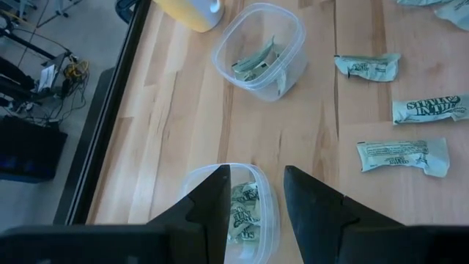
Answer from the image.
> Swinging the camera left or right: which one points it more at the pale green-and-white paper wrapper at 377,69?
right
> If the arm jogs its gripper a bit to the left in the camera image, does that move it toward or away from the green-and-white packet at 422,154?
away from
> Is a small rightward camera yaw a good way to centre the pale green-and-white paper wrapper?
yes
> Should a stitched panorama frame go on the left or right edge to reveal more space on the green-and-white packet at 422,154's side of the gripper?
right
